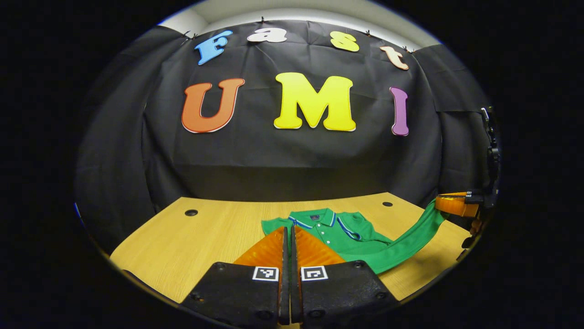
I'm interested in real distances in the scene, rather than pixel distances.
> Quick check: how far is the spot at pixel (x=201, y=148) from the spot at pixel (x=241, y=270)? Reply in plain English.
The straight-line distance between the spot at pixel (x=201, y=148) and the spot at pixel (x=241, y=270) is 59.4 centimetres.
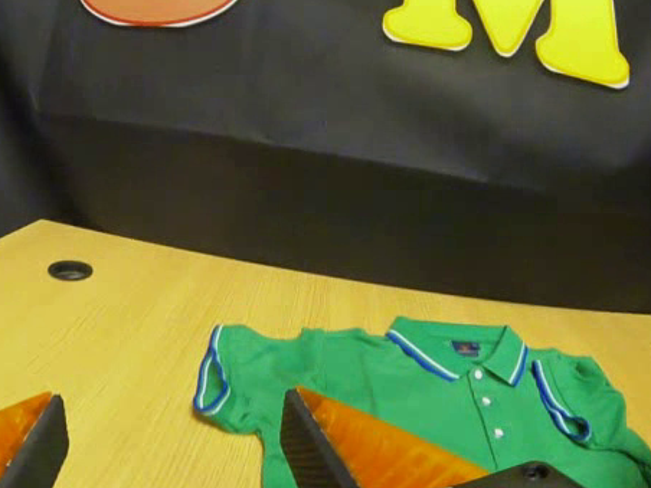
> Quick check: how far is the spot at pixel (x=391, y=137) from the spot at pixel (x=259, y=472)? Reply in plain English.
The straight-line distance between the spot at pixel (x=391, y=137) and the spot at pixel (x=259, y=472) is 42.6 centimetres.
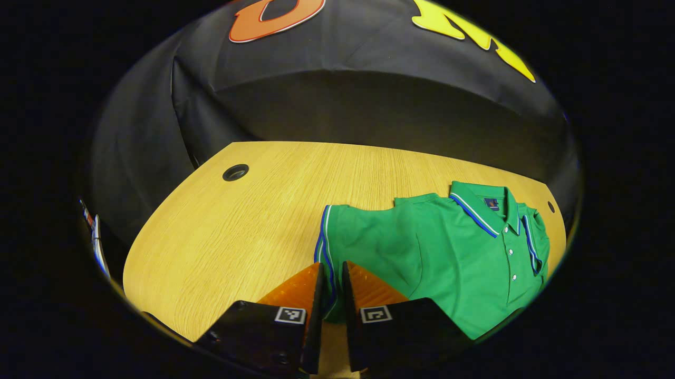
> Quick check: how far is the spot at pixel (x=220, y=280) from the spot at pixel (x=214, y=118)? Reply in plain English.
The straight-line distance between the spot at pixel (x=220, y=280) and the spot at pixel (x=214, y=118) is 45.0 centimetres.
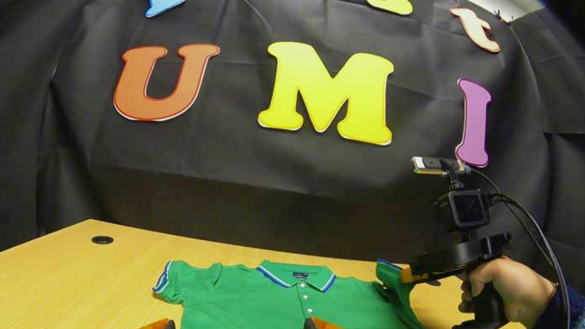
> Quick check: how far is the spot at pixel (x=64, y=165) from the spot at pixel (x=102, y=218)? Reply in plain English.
The straight-line distance between the spot at pixel (x=64, y=165) and the spot at pixel (x=102, y=218) is 23.2 centimetres.
